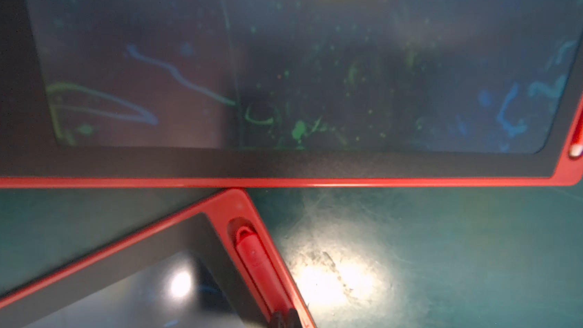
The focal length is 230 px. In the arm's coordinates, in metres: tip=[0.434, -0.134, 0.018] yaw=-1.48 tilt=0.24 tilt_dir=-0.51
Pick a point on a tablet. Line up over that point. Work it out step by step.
Tablet: at (191, 72)
Going straight down, the gripper lands at: (284, 310)
Error right in the image ≈ -0.027 m
Error up in the image ≈ 0.085 m
Image right, in the arm's axes = (cos(yaw), sin(yaw)) = (cos(-1.48), sin(-1.48)) = (0.091, -0.996)
Image up, in the arm's axes = (-sin(yaw), cos(yaw)) = (0.996, 0.091)
Move = error right × image right + error up × image up = -0.027 × (0.091, -0.996) + 0.085 × (0.996, 0.091) = (0.082, 0.035) m
Target = tip + move = (0.434, -0.134) + (0.082, 0.035) = (0.516, -0.099) m
Length of the move = √(0.082² + 0.035²) = 0.089 m
Lined up already (within 0.02 m)? 0.089 ≥ 0.02, so no
